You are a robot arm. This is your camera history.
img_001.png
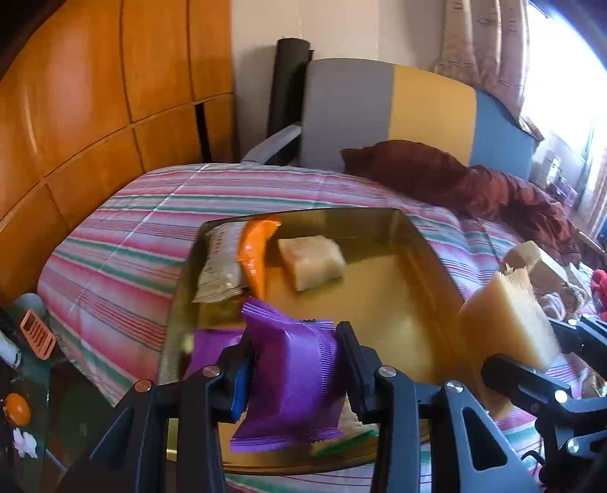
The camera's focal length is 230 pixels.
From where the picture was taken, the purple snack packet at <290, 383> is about 0.078 m away.
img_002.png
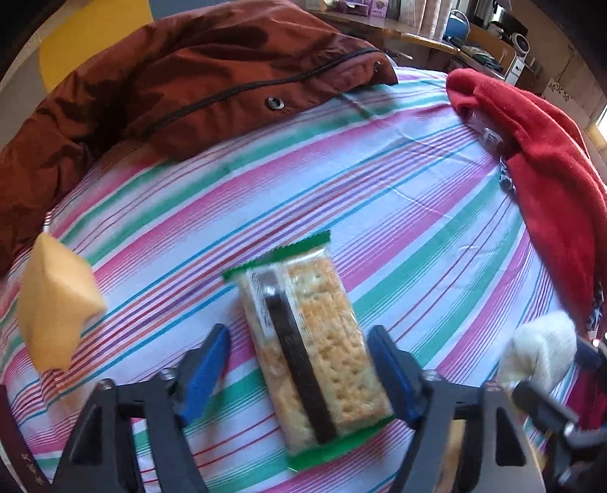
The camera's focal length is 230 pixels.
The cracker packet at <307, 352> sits 0.098 m from the camera.
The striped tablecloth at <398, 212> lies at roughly 0.149 m from the camera.
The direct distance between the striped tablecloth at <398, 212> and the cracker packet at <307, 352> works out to 0.112 m.
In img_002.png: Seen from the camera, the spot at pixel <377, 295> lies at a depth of 0.128 m.
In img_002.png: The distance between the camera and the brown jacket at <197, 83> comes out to 0.138 m.
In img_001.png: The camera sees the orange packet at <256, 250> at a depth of 0.247 m.
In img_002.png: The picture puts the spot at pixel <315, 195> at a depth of 0.150 m.
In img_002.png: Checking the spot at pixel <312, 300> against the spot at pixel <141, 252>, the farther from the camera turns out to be the spot at pixel <141, 252>.
